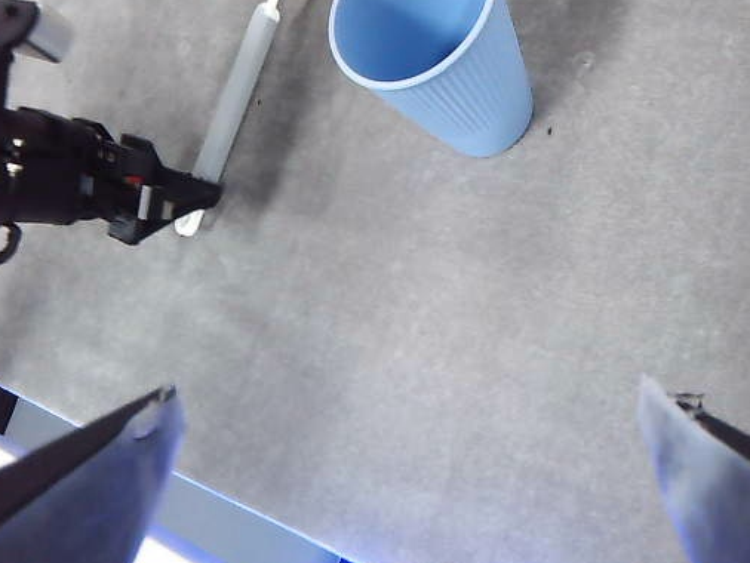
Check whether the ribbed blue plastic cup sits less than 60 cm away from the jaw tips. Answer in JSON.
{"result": true}

